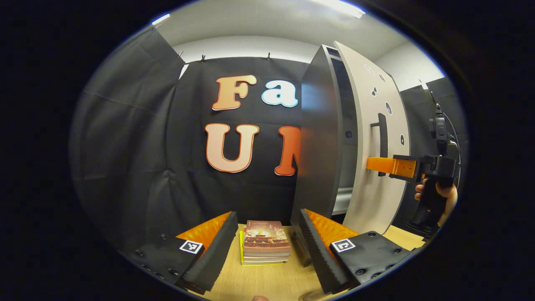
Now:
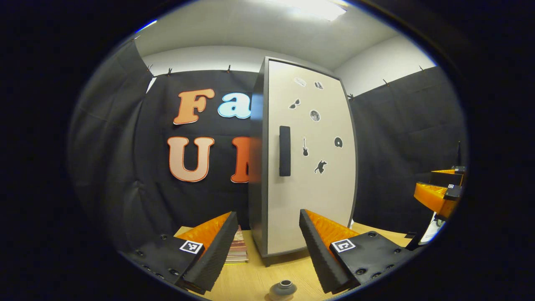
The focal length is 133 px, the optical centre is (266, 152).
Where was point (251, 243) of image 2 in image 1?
[290, 242]
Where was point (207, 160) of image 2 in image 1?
[250, 150]
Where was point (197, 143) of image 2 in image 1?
[240, 131]
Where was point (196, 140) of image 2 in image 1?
[239, 128]
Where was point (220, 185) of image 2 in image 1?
[263, 177]
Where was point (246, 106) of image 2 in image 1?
[292, 94]
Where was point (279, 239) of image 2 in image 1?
hidden
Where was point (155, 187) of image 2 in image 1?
[187, 177]
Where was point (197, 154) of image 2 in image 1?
[240, 142]
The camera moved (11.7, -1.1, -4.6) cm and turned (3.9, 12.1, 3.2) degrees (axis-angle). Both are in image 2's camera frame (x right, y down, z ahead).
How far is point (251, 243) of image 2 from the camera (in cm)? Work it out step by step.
Same point in image 1: (290, 242)
Lens distortion: too large to triangulate
Estimated depth ≈ 57.1 cm
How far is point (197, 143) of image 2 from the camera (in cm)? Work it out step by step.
Same point in image 1: (240, 131)
Lens distortion: too large to triangulate
Estimated depth ≈ 75.6 cm
